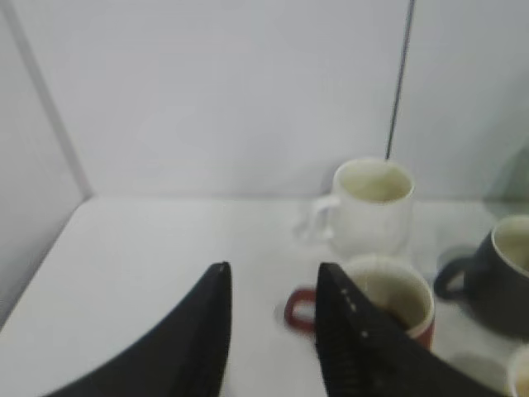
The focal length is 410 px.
How far is the red cup at x=396, y=300 beyond where the jaws currently end, along the gripper axis? Use centimeters. Leave out the unit. 19.4
How far do I need to slide sideways to line up with the red cup at x=396, y=300? Use centimeters. Leave out the unit. Count right as positive. 10.9
